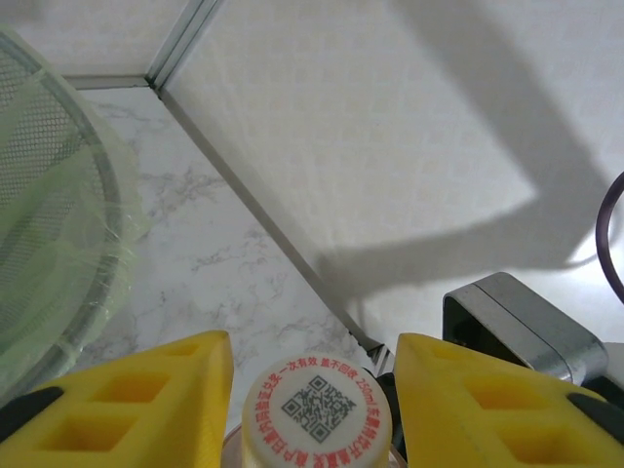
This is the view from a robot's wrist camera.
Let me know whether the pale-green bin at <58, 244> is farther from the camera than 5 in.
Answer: Yep.
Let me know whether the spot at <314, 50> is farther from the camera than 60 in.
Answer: Nope.
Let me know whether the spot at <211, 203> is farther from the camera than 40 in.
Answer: Nope.
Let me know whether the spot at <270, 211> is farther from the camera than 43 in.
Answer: Nope.
